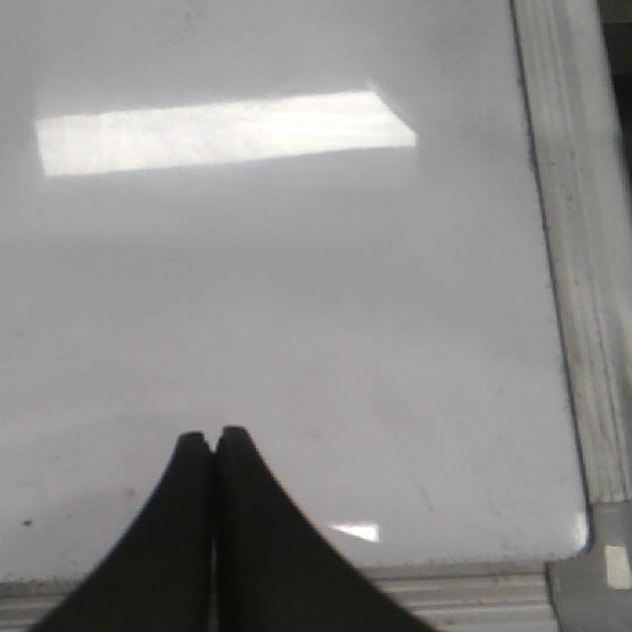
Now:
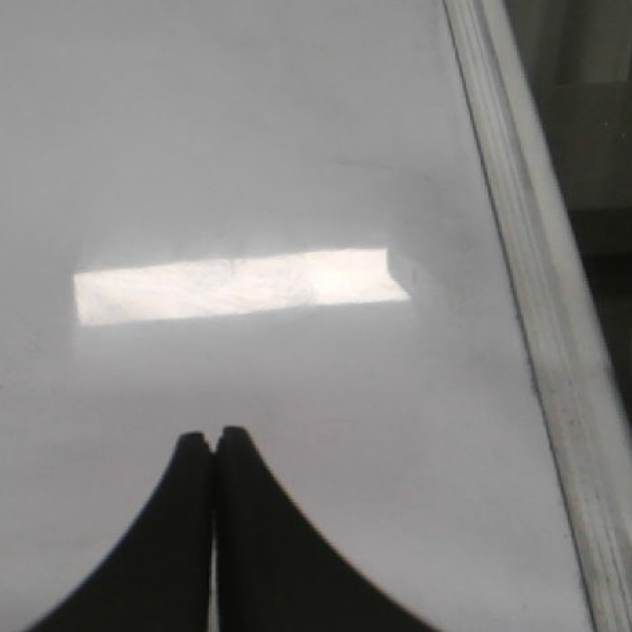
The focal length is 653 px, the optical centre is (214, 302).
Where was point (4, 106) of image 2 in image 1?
out of view
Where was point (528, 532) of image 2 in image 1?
[510, 315]
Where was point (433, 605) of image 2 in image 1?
[402, 390]
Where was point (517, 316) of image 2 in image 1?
[520, 81]
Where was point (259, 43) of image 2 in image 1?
out of view
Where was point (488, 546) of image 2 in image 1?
[465, 331]
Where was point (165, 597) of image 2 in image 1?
on the gripper
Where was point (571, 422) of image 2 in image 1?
[569, 198]
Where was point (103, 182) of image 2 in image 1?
out of view
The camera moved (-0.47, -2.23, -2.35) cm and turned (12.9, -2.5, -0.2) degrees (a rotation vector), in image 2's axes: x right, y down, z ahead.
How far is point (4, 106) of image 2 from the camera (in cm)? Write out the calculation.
In image 1: out of view, so can't triangulate
Depth ~ 23.8 cm
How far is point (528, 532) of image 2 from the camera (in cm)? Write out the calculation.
In image 1: (510, 315)
Lens distortion: small
Without the rotation = (510, 315) rotated by (-12.9, 2.5, 0.2) degrees = (555, 468)
Disparity in y = 468 - 532 = -64 px
Pixels from centre = 468 - 302 = 166 px
Depth = (focal length * move down - pixels from centre * move ahead) / disparity = (653 * (-2.23) - 166 * (-2.35)) / (-64) = (-1456.19 - (-390.1)) / (-64) = -1066.09 / (-64) = 16.7 cm
